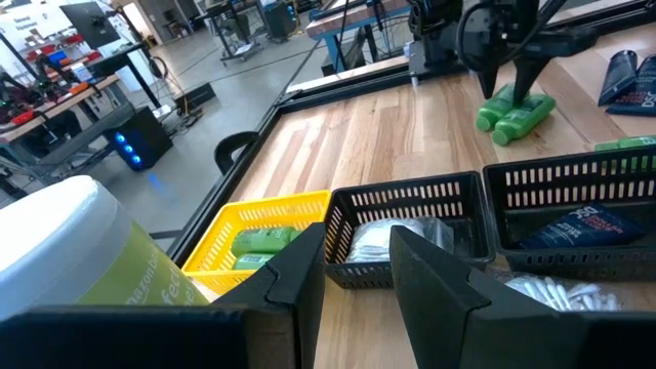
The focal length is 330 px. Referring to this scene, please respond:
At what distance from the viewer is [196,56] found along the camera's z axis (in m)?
5.085

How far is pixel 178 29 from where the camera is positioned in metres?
5.088

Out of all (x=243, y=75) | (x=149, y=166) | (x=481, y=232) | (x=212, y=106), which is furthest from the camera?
(x=243, y=75)

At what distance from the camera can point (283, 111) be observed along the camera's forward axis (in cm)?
78.9

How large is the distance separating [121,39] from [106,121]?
1034 mm

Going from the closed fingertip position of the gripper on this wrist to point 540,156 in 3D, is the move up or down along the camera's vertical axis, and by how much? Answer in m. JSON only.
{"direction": "up", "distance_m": 0.056}

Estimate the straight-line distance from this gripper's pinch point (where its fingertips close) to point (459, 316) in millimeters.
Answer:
49

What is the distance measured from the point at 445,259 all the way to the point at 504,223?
0.281 meters

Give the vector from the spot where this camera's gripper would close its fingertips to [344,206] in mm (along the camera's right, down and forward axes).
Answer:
(7, 3, 267)

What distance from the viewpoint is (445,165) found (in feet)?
1.427

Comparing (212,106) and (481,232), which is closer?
(481,232)

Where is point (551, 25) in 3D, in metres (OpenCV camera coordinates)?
(0.433, -0.317, 0.640)

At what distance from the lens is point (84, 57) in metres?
3.302

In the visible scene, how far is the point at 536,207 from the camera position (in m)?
0.326

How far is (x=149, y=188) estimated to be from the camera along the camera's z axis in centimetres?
299.5

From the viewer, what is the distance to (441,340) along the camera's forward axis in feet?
0.233

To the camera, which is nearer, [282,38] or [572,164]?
[572,164]

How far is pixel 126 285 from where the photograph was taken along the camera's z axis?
0.171 metres

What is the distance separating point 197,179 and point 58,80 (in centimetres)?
154.6

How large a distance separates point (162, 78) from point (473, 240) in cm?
495.2

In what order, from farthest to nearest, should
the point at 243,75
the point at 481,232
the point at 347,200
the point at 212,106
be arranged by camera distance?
1. the point at 243,75
2. the point at 212,106
3. the point at 347,200
4. the point at 481,232

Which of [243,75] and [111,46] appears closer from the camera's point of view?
[111,46]

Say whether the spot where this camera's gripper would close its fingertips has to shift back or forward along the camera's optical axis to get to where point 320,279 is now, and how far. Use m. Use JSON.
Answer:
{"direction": "back", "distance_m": 0.026}

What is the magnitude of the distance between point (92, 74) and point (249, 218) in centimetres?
363.9

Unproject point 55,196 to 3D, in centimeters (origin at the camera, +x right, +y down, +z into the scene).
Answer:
(-15.4, 0.5, 18.4)

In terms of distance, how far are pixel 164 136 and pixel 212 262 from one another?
3663mm

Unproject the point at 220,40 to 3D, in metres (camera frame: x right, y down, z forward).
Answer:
(-1.760, -2.368, 5.323)
